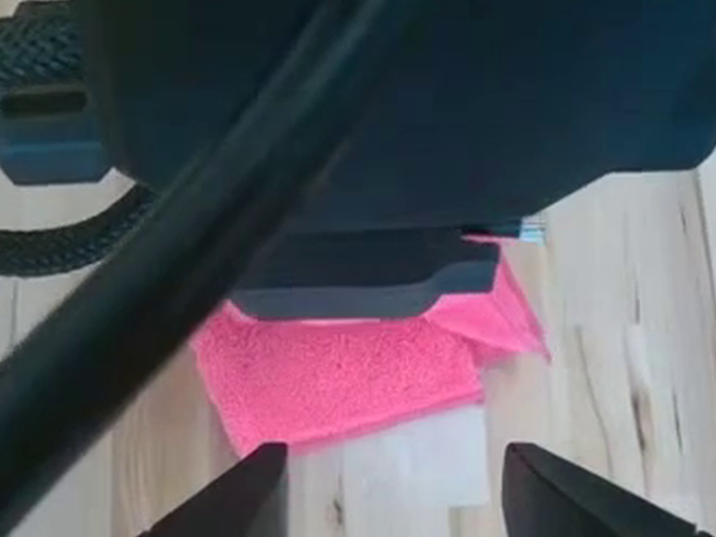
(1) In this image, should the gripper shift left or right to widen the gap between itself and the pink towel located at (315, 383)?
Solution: right
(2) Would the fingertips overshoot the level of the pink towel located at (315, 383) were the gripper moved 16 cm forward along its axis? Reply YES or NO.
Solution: NO
